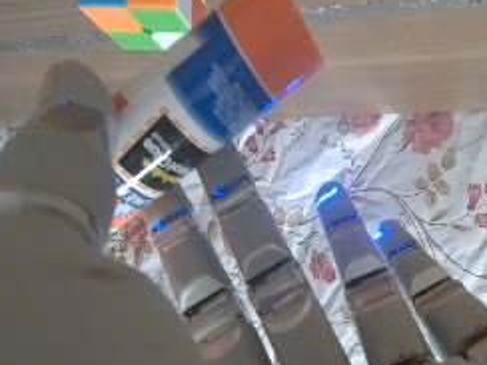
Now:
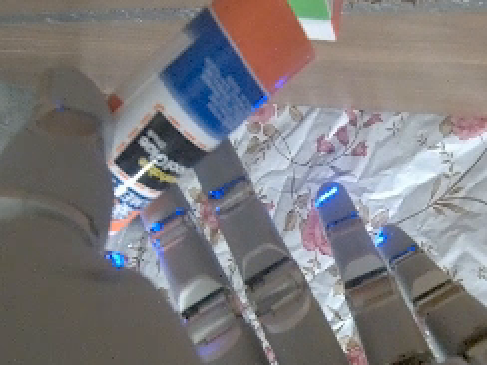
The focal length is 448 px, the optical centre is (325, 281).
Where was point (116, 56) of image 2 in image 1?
[15, 88]
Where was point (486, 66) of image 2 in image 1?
[358, 67]
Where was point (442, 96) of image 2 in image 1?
[334, 99]
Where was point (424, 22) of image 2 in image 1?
hidden
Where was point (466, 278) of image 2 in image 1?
hidden
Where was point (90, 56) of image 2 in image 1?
out of view
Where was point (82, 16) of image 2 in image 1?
out of view
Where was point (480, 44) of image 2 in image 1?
[346, 48]
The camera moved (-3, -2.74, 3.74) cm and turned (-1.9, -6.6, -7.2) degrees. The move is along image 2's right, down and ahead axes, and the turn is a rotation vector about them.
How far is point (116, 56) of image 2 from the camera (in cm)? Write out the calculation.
Same point in image 1: (15, 88)
Lens distortion: small, but non-square pixels can throw off triangulation
Depth ≈ 49.4 cm
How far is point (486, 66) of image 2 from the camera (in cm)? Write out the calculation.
Same point in image 1: (358, 67)
Lens distortion: small, but non-square pixels can throw off triangulation
Depth ≈ 36.9 cm
